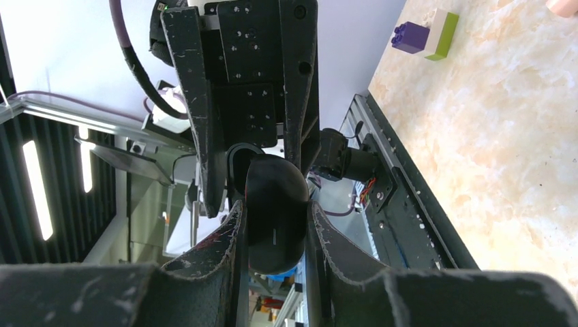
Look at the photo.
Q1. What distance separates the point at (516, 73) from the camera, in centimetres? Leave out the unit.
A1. 31.8

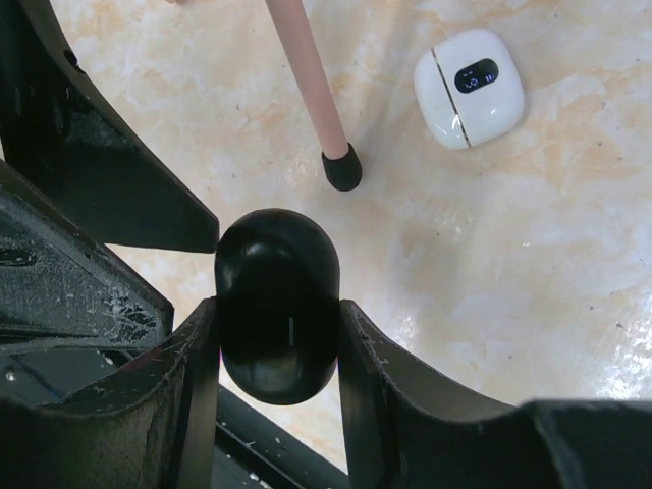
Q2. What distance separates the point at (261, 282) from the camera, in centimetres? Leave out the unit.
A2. 12.7

